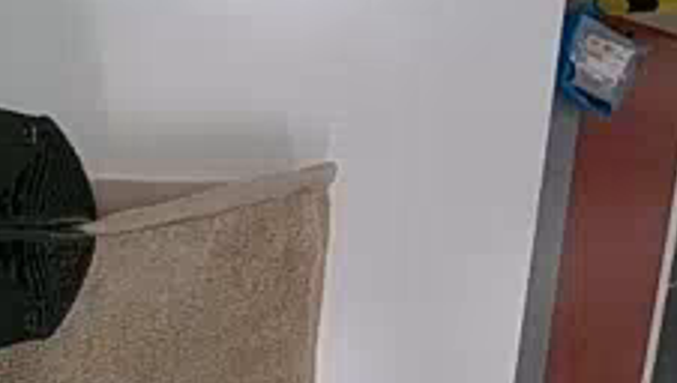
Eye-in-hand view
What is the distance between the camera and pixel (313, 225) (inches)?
around 11.4 inches
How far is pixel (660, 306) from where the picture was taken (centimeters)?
around 280.0 centimeters
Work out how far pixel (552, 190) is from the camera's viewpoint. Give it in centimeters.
around 203.5 centimeters
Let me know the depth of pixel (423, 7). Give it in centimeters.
around 33.7 centimeters
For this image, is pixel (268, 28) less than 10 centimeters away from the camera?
nope
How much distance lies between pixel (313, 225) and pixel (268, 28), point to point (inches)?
around 3.4 inches
